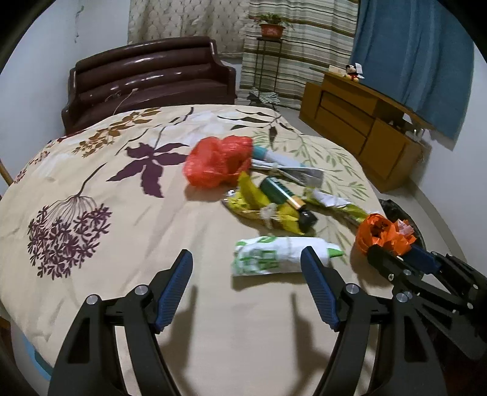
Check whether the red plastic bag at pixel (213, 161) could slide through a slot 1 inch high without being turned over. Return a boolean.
false
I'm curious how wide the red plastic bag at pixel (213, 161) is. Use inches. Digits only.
2.0
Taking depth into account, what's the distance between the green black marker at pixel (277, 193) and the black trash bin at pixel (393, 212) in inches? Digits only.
15.7
